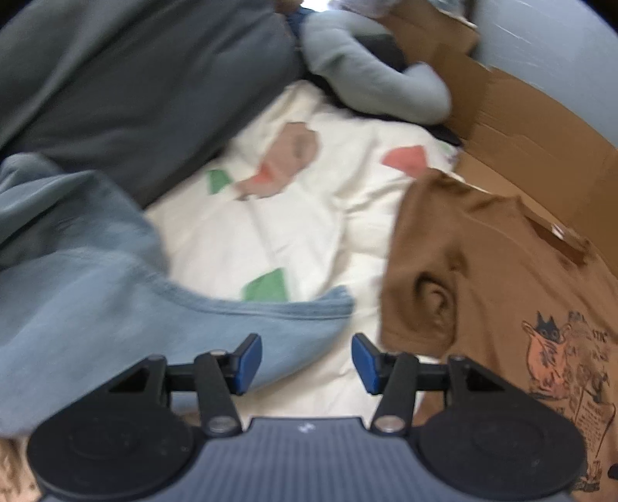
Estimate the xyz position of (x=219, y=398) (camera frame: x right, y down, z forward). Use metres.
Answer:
(-0.025, 0.036, 0.072)

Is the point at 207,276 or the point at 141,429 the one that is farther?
the point at 207,276

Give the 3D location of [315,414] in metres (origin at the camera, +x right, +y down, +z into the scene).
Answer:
(0.007, 0.130, 0.235)

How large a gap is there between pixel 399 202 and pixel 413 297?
0.142 m

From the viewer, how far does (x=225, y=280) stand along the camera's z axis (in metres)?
0.293

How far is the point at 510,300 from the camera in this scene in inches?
11.82

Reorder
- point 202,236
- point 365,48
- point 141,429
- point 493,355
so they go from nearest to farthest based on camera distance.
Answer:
point 141,429, point 493,355, point 202,236, point 365,48

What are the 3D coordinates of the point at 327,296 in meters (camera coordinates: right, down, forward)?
(0.019, 0.025, 0.279)

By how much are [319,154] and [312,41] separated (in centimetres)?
21.3

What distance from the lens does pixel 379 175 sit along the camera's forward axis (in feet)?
1.213

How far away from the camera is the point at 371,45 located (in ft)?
1.281

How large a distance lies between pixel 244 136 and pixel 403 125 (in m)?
0.257

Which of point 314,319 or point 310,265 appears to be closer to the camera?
point 314,319

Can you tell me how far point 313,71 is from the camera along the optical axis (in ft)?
1.144

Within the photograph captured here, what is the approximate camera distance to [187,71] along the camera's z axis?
11.62 inches

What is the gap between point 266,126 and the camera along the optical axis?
1.324 feet

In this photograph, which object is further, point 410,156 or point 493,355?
point 410,156

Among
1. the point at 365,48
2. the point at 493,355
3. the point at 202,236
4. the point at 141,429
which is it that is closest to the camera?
the point at 141,429

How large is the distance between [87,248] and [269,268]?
7.63 inches

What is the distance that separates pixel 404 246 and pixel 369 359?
207mm

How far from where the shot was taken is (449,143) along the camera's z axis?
1.535ft

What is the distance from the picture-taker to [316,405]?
0.240 meters

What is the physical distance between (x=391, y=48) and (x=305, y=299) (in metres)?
0.512
